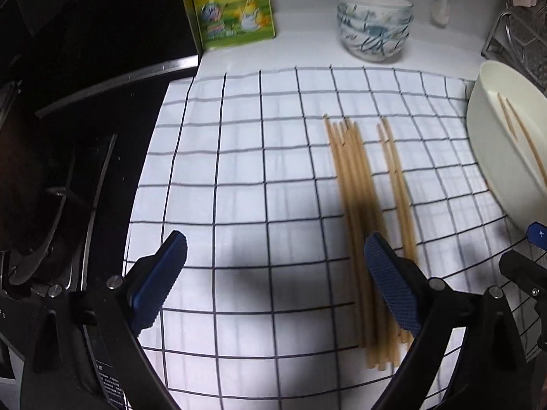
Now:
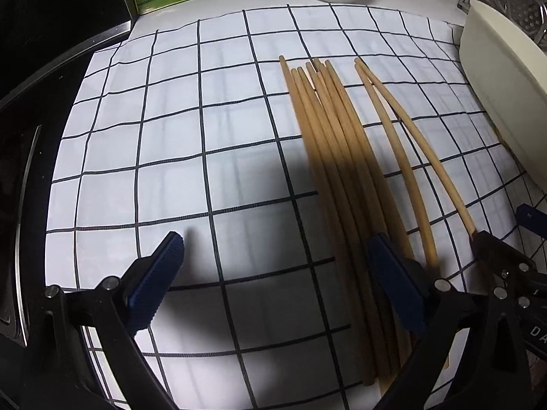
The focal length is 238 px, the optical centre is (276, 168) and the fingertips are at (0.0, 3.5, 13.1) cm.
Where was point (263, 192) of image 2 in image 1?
[303, 213]
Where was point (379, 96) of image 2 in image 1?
[390, 151]
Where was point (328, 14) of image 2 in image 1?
[361, 77]
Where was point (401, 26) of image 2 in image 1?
[420, 86]
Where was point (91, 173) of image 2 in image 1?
[177, 184]
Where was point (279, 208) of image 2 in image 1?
[312, 224]
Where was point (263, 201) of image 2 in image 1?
[303, 218]
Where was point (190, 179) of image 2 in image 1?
[254, 198]
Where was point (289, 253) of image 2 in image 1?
[316, 255]
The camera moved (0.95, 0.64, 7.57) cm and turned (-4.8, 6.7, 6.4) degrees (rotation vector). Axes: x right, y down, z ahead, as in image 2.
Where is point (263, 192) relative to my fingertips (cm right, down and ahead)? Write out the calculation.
Match in image 1: (303, 213)
Lens distortion: small
Without the rotation = (303, 213) rotated by (4.8, -6.7, -6.4) degrees = (279, 191)
Parallax in x = 279 - 263 = 16 px
Pixels from centre = 279 - 276 = 3 px
Depth = (focal length * move right - pixels from centre * move ahead) / parallax = (238 * 0.95 - 3 * 7.57) / 16 = (226.1 - 22.71) / 16 = 203.39 / 16 = 12.7 cm
Right of the camera = (x - centre x) * depth / focal length = (263 - 276) * 12.7 / 238 = -0.7 cm
Down from the camera = (y - centre y) * depth / focal length = (192 - 168) * 12.7 / 238 = 1.3 cm
Offset = (right, down, depth) - fingertips = (-0.7, 1.3, 12.7) - (0.0, 3.5, 13.1) = (-0.7, -2.2, -0.4) cm
Is that point where the fingertips would close? no
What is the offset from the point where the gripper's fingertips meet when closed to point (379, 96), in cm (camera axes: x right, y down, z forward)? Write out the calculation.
Match in image 1: (390, 151)
Lens distortion: too large to triangulate
Depth ~ 16.9 cm
Right of the camera ~ 8.2 cm
Down from the camera ~ -5.7 cm
Offset = (right, down, depth) - fingertips = (8.2, -5.7, 16.9) - (0.0, 3.5, 13.1) = (8.2, -9.2, 3.8) cm
Is that point where the fingertips would close? no
